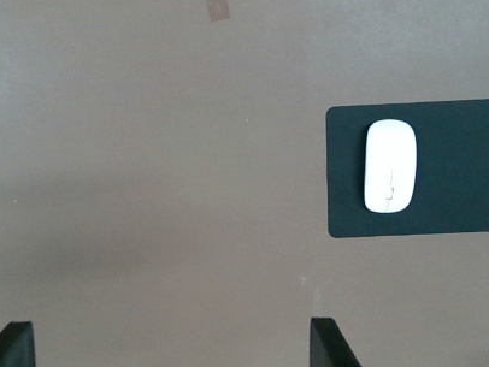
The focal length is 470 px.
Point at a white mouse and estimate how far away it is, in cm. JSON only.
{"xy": [390, 140], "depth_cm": 54.3}
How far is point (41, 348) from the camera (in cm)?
61.7
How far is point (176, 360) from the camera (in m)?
0.612
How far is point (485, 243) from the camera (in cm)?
57.4
